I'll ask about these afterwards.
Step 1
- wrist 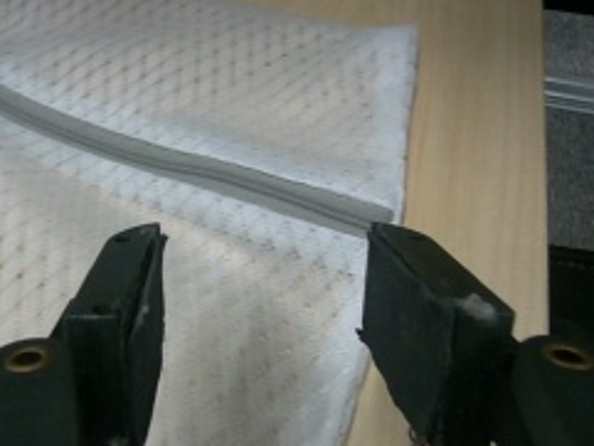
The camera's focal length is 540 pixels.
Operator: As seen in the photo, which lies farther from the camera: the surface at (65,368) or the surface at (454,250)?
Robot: the surface at (454,250)
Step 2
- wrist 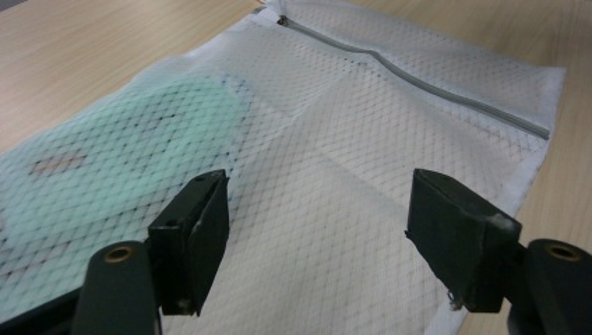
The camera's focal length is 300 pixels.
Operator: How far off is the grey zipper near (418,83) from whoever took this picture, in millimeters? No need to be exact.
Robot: 259 mm
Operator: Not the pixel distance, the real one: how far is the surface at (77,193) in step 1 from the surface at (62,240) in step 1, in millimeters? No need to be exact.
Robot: 17 mm
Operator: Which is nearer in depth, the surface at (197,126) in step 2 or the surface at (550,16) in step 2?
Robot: the surface at (197,126) in step 2
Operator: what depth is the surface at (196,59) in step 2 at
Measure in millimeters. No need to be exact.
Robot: 278 mm
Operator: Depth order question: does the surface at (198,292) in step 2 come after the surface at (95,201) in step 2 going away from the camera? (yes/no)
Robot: no
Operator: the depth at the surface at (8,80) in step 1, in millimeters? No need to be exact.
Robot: 178 mm
